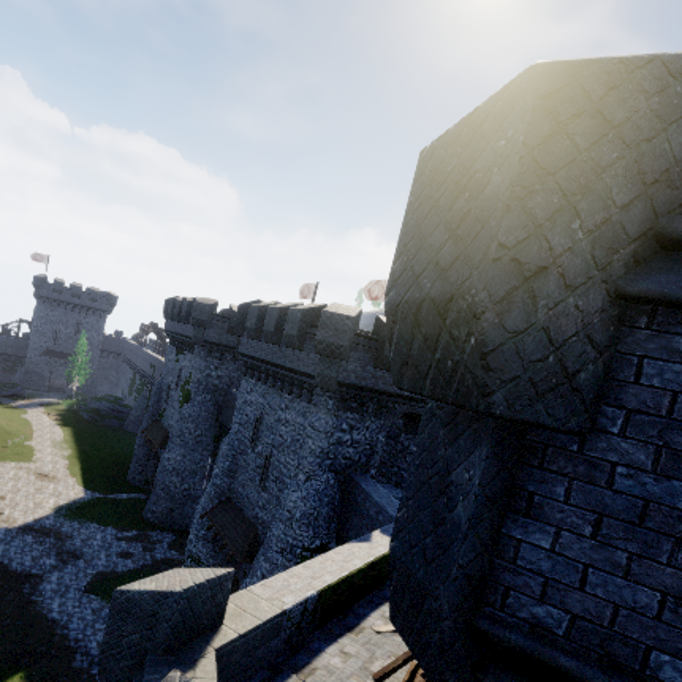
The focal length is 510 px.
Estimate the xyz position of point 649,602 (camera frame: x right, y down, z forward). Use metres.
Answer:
(1.65, 1.41, 2.64)

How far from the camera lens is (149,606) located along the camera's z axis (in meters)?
6.89

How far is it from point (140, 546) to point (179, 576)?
94.1ft

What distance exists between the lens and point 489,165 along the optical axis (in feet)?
9.46

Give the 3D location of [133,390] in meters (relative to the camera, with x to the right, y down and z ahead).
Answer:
(-30.45, 7.51, 72.64)

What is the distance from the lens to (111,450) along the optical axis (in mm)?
52068

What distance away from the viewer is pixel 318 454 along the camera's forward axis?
837 inches

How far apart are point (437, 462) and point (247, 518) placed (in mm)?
23026

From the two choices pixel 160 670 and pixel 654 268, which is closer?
pixel 654 268

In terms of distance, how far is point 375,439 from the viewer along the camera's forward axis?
2273 centimetres

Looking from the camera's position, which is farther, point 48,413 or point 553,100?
point 48,413

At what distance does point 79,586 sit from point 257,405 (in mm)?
13788

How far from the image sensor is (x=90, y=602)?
80.3 feet

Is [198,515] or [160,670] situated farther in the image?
[198,515]

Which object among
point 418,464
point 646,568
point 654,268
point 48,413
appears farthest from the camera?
point 48,413

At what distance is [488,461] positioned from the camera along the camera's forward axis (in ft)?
9.81

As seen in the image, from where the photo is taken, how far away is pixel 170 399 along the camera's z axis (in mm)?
42108

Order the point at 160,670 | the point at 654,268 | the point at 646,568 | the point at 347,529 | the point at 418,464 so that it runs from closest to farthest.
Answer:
the point at 646,568 → the point at 654,268 → the point at 418,464 → the point at 160,670 → the point at 347,529

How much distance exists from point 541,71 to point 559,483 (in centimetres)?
219

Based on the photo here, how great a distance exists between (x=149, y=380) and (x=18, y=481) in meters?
26.6

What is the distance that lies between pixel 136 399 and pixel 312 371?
183ft

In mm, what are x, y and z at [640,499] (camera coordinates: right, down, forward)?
(1624, 876, 2741)

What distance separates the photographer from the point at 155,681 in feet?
20.3
